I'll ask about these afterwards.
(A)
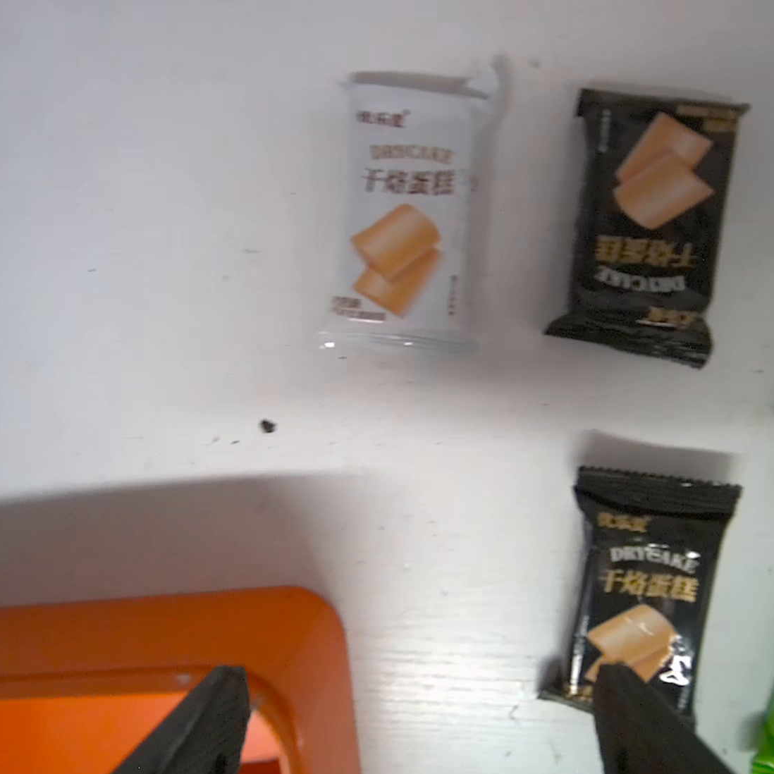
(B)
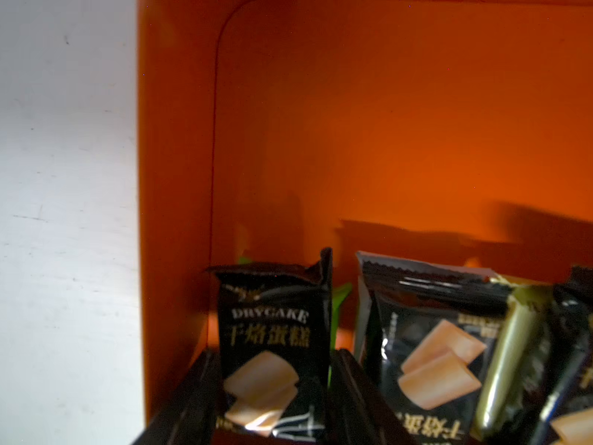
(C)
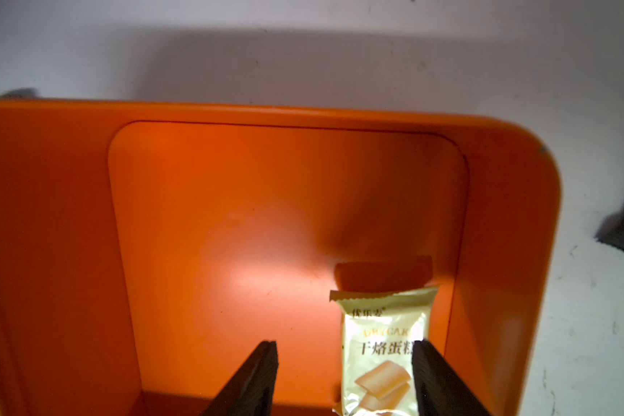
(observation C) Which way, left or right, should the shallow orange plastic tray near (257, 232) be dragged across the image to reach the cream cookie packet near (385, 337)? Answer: Right.
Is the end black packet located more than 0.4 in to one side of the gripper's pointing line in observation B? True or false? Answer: True.
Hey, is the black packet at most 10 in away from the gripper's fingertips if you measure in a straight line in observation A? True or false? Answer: True.
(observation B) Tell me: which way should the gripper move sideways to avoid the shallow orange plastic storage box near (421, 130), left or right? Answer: Left.
